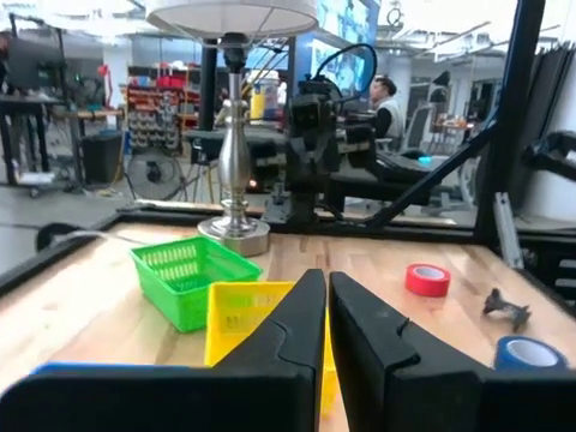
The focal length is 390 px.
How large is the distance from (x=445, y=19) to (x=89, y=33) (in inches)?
128.10

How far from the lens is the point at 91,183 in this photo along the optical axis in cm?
329.6

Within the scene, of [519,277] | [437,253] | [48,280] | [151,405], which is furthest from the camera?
[437,253]

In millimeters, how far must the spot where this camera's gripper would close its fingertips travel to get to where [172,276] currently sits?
427

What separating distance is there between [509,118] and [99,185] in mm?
3262

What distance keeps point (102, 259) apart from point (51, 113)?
3495mm

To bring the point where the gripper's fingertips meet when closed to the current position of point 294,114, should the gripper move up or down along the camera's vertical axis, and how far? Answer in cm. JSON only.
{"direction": "up", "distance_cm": 16.1}

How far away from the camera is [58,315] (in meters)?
0.42

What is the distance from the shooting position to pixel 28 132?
127.90 inches

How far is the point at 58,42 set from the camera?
3.45 metres

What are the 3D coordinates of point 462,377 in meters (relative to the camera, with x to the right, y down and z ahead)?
(0.018, 0.017, 0.039)

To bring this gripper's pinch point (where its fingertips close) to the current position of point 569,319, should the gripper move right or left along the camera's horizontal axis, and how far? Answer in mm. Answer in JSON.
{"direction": "right", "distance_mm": 333}

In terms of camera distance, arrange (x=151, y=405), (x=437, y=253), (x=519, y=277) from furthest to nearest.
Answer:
(x=437, y=253) > (x=519, y=277) > (x=151, y=405)

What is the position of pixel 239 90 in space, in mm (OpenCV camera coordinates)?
(-72, -185, 574)

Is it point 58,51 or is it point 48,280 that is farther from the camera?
point 58,51

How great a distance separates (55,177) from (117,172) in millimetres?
469

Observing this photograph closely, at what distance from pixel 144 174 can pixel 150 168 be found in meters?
0.07

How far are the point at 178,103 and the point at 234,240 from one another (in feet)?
9.60

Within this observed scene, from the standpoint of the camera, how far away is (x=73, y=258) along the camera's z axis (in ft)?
1.80

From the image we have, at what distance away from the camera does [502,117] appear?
655 mm

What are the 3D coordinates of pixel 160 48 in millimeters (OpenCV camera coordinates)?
(-1186, -1553, 3606)

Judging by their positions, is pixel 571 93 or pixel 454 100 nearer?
pixel 571 93

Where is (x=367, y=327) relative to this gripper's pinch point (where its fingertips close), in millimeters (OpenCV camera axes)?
(4, 1, -37)

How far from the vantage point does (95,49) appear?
3.63 meters

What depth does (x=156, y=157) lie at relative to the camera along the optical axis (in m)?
3.14

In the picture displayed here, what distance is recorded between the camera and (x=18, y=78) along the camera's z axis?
3187mm

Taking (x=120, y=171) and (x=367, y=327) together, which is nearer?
(x=367, y=327)
